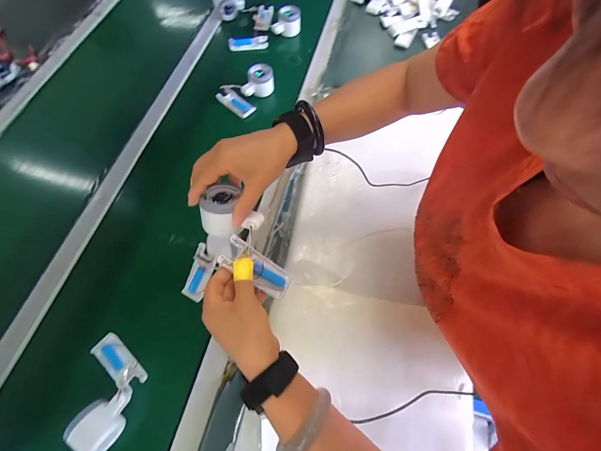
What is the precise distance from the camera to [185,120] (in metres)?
0.667

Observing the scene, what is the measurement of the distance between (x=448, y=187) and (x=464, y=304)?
0.129 meters

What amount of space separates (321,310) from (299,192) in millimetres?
244

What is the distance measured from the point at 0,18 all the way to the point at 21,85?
28.0 cm

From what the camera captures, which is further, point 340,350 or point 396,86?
point 340,350

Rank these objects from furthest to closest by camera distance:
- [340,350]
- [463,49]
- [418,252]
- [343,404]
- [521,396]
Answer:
[340,350] > [343,404] > [418,252] > [463,49] > [521,396]

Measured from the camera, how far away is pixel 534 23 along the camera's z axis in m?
0.196

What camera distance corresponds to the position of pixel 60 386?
496 millimetres

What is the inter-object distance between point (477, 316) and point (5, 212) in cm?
98.0

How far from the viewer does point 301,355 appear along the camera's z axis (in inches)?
18.21

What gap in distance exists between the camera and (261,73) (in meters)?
0.661

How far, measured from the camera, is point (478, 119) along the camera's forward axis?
0.822 ft

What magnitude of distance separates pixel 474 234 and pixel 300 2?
1.515 meters

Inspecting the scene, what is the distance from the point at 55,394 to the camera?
48.8 centimetres

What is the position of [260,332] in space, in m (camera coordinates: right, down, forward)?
(-0.041, 0.110, 0.280)

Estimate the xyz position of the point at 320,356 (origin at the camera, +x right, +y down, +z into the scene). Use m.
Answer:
(0.034, 0.224, 0.468)

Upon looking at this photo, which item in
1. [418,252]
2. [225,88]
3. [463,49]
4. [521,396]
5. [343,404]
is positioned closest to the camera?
[521,396]

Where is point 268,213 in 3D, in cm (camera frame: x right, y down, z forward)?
(-6.3, -2.4, 54.5)

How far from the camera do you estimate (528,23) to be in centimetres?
19.9

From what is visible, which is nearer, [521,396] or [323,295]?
[521,396]

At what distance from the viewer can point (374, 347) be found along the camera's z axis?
477 millimetres

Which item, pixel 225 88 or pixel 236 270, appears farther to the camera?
pixel 225 88

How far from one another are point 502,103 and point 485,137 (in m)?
0.030
